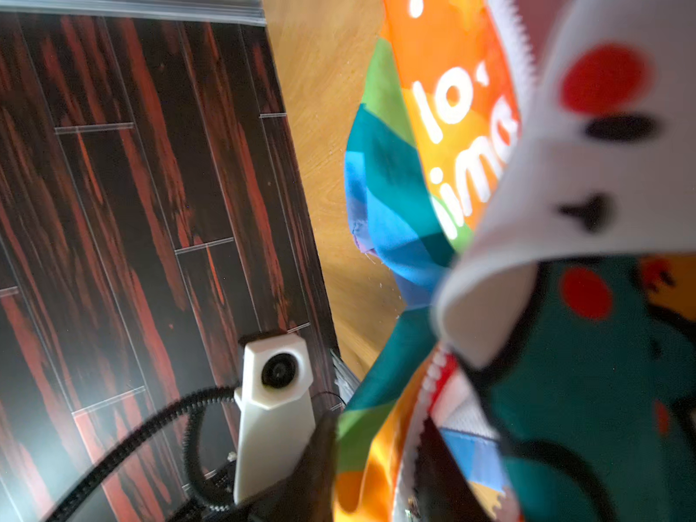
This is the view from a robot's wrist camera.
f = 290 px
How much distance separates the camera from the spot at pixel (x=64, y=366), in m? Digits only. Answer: 0.566
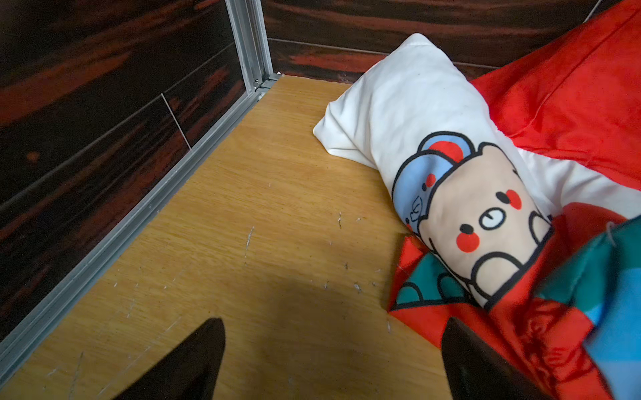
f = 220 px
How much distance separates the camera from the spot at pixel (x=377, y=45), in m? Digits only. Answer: 0.359
